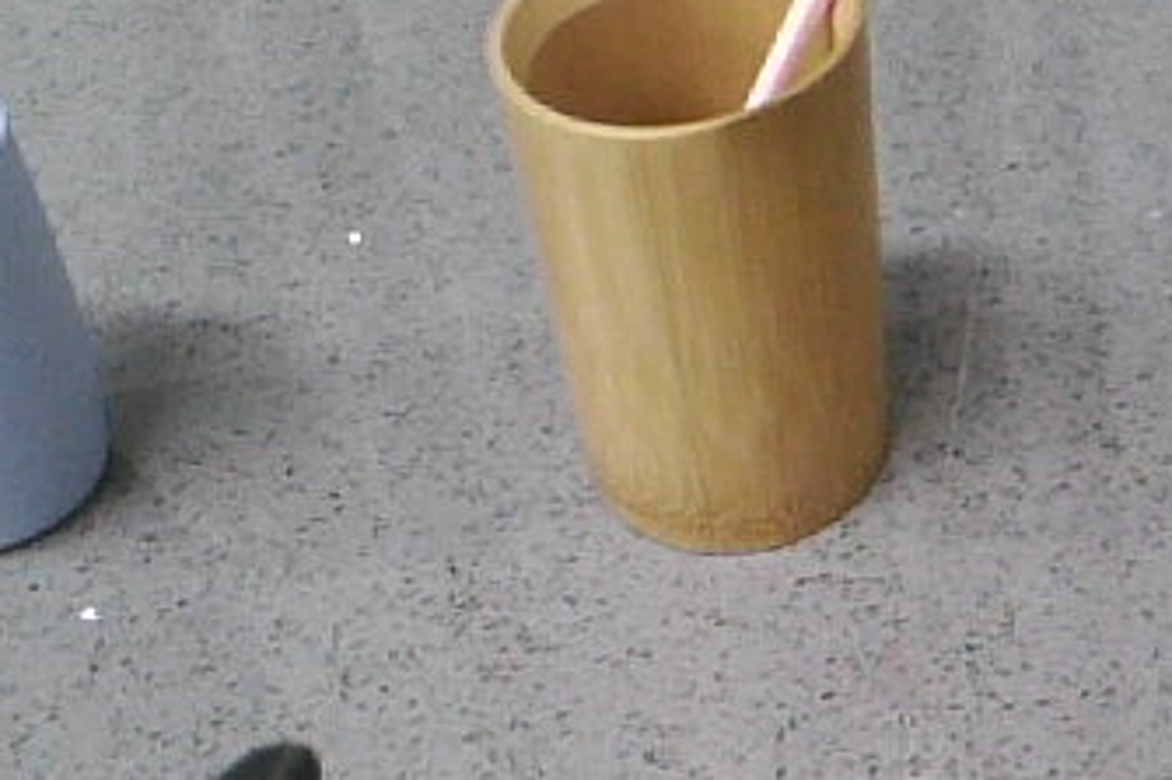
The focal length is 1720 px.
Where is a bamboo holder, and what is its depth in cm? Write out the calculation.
Position in the image: (701, 222)
Edge pixels: (540, 247), (875, 227)
Size in the image = sqrt((875 - 540)^2 + (247 - 227)^2) = 336 px
Physical size ≈ 7.3 cm
Distance from the camera = focal length * physical size / size in the image = 1720 * 7.3 / 336 = 37.4 cm
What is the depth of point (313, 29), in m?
0.609
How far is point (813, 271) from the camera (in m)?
0.367
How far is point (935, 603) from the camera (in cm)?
41.0
